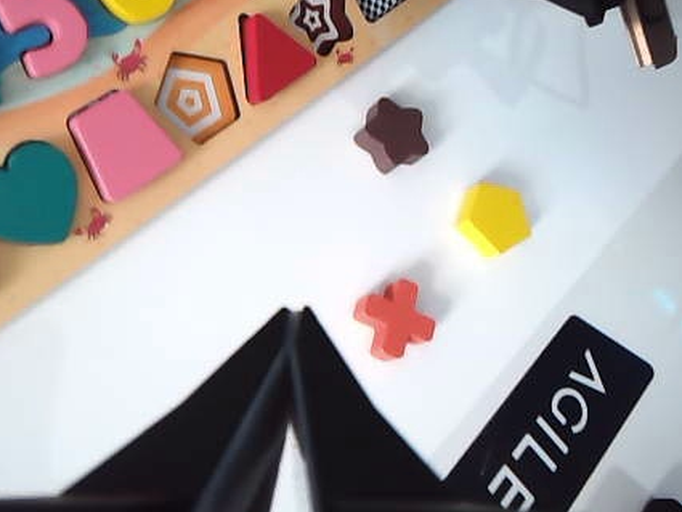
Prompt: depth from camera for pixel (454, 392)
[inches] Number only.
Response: 13.9

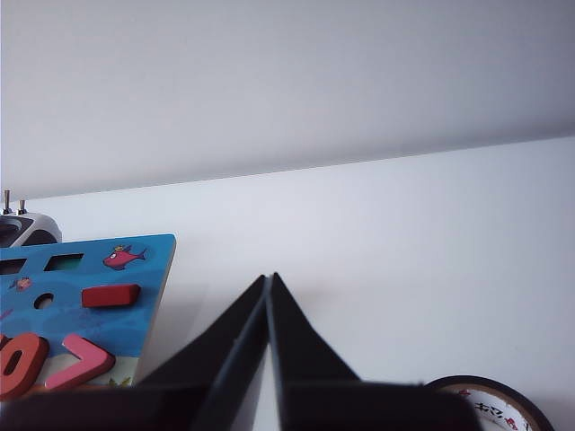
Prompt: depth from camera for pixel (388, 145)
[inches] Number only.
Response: 22.7

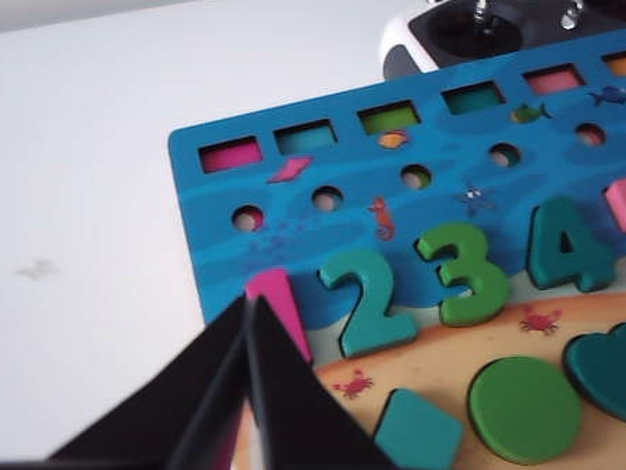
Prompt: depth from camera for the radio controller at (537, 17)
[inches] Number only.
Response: 14.6

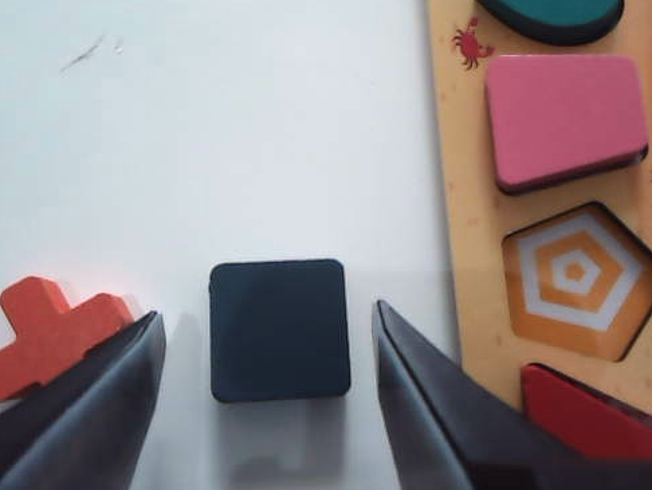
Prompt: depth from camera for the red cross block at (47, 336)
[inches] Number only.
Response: 5.8

